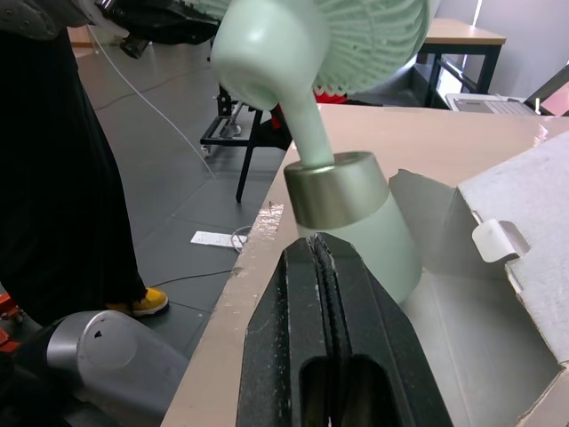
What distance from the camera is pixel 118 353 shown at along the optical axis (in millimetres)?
355

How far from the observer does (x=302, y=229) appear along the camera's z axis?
0.725ft

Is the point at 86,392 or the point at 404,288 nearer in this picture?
the point at 404,288

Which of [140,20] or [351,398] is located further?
[140,20]

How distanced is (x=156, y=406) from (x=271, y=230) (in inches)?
8.74

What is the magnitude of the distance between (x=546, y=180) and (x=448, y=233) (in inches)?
3.20

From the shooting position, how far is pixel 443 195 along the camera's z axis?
262 millimetres

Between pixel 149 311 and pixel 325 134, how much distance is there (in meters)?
1.175

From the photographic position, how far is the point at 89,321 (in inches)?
13.63

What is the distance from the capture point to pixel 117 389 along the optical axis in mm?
344

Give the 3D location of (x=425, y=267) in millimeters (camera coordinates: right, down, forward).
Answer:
(116, 43, 291)

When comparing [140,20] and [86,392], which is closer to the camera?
[140,20]

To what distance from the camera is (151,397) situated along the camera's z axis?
0.363 metres

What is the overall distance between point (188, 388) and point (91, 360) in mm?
179

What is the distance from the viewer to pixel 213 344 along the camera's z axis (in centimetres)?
23.7

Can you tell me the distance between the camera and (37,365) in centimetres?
32.3

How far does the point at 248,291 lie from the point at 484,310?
0.588ft

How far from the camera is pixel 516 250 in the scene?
0.176 meters

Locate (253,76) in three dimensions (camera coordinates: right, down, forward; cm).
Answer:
(-1.6, -7.1, 17.6)

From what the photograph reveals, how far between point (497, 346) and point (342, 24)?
22.5cm

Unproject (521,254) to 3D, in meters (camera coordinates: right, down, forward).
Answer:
(0.118, 0.020, 0.174)

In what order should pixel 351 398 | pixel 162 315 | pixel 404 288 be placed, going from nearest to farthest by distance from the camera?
pixel 351 398
pixel 404 288
pixel 162 315

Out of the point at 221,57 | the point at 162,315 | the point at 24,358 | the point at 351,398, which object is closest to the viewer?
the point at 351,398
